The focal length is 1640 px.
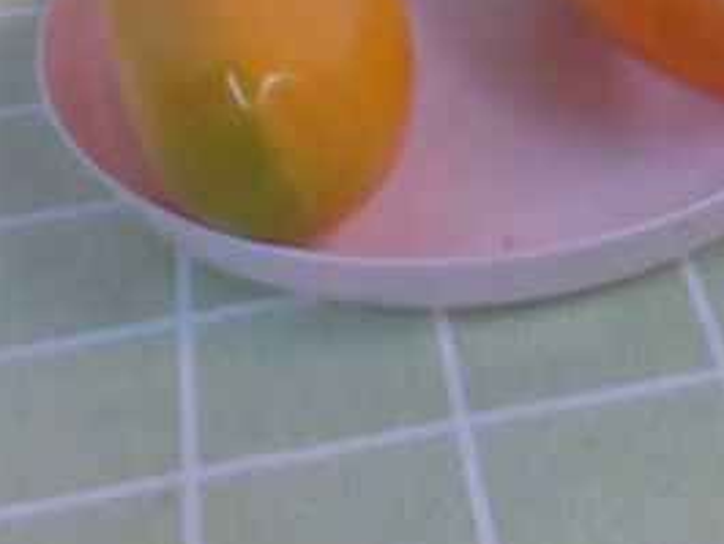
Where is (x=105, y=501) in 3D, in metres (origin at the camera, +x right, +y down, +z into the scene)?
(-0.046, 0.042, 0.305)

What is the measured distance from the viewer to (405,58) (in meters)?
0.322

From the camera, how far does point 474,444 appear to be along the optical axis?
0.984 ft

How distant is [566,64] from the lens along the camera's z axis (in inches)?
14.82

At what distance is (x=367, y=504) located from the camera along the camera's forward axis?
294 mm

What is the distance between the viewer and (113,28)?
32.1 cm

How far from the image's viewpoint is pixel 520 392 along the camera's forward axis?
0.308 meters

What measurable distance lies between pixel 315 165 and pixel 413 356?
4.5 cm

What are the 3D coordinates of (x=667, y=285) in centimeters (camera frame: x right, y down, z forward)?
(6.0, 0.3, 32.2)

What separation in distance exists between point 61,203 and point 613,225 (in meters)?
0.124

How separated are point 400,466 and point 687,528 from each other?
0.054 meters

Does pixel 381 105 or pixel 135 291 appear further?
pixel 135 291

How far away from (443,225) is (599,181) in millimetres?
35

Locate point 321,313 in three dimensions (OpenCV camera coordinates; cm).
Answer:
(-0.8, 0.8, 33.3)

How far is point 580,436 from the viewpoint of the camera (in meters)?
0.297

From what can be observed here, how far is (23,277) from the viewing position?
0.356 meters

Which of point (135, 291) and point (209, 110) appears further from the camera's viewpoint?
point (135, 291)

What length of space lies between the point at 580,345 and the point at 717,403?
0.030 metres

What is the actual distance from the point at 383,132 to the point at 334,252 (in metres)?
0.041

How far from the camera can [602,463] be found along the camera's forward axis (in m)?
0.292
